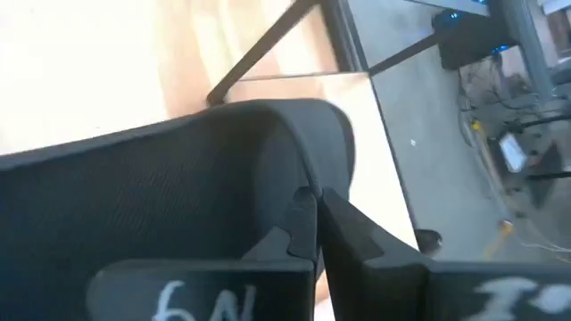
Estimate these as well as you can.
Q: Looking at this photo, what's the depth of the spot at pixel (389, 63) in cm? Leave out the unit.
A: 34.2
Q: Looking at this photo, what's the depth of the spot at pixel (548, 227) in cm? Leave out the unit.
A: 323.3
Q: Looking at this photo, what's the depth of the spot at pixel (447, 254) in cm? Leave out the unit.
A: 206.0
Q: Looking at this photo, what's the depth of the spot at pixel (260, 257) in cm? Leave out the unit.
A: 6.1
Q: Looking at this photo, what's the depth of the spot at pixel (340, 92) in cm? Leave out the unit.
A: 32.9
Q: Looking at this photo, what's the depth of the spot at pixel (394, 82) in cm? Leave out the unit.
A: 202.6
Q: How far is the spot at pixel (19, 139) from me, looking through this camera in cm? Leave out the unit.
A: 20.1
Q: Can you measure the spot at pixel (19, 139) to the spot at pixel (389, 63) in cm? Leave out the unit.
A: 35.3
